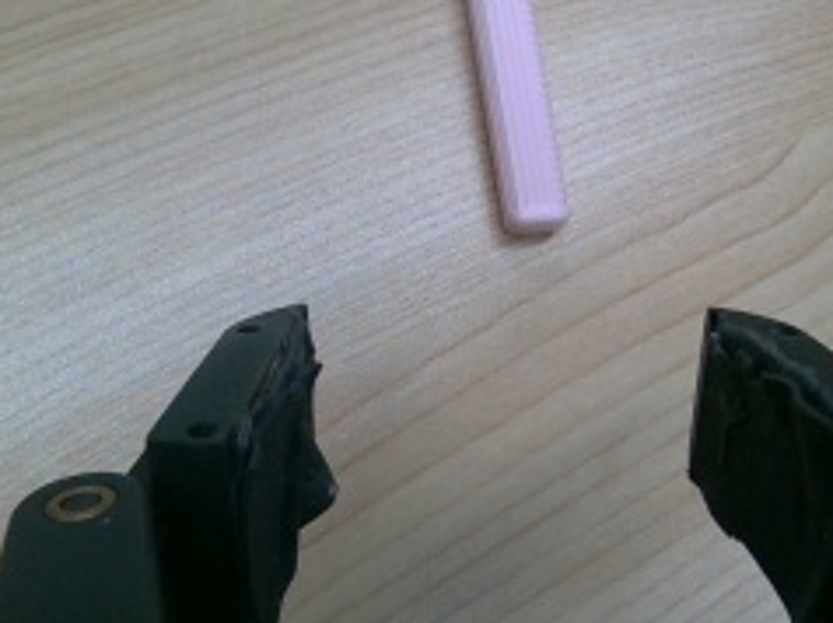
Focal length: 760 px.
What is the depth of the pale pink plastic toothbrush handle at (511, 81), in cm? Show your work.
Real size ≈ 1.1 cm
Edge pixels: (484, 87), (543, 76)
Apparent size = √((543 - 484)² + (87 - 76)²) = 60 px
Depth = focal length × real size / apparent size = 760 × 1.1 / 60 = 13.9 cm
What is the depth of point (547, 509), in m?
0.14
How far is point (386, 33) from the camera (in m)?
0.14
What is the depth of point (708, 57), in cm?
15.9
